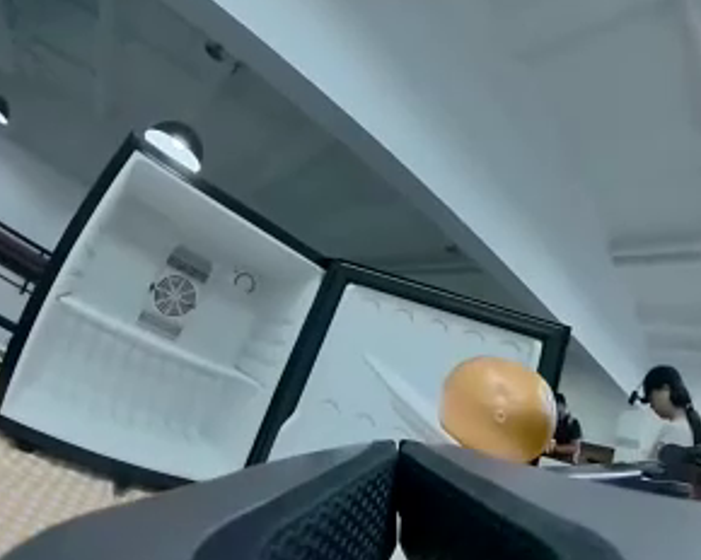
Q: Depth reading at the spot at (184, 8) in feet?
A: around 4.4 ft
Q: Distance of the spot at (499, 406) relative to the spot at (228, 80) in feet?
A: around 10.7 ft
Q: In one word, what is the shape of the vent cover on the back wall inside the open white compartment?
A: Round
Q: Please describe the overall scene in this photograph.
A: The view is tilted and shows an open, dark-framed refrigerator with a white interior, its door swung out to the right. A rounded orange-tan object appears in front of the door, just beyond the dark gripper jaws at the bottom of the image. In the background are a pale ceiling, a hanging lamp that is lit, and people at the right.
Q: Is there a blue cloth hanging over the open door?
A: No, there is not.
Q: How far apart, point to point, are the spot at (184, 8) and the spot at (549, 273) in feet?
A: around 10.5 ft
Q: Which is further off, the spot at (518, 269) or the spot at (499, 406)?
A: the spot at (518, 269)
